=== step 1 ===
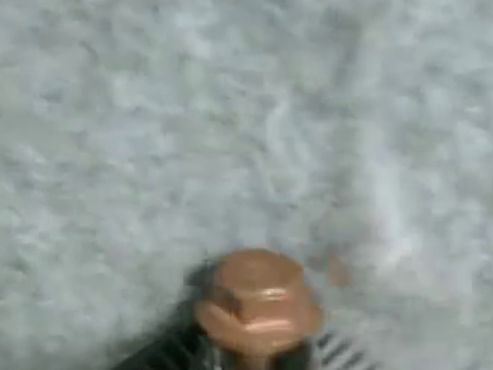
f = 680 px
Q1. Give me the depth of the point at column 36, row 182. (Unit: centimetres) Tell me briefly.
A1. 12 cm.

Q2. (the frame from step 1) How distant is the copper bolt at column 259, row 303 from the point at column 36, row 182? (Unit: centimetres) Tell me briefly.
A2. approx 4 cm

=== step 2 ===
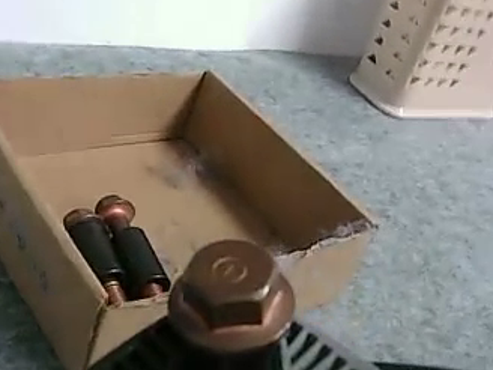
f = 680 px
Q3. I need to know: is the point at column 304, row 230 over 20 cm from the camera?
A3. yes

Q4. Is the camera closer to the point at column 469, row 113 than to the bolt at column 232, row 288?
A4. no

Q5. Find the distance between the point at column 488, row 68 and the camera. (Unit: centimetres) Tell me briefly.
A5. Roughly 63 cm from the viewpoint.

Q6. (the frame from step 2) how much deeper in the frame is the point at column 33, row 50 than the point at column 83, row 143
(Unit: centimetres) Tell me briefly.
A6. That's about 11 cm.

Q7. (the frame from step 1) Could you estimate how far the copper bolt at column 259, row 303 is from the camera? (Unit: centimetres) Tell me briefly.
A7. Approximately 11 cm.

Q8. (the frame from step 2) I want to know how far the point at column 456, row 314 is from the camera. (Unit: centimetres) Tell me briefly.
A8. The depth is 39 cm.

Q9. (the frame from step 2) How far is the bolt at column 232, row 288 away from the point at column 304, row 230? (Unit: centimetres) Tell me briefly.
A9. I'd say 26 cm.

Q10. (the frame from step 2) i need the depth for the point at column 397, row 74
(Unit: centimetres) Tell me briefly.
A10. About 60 cm from the camera.

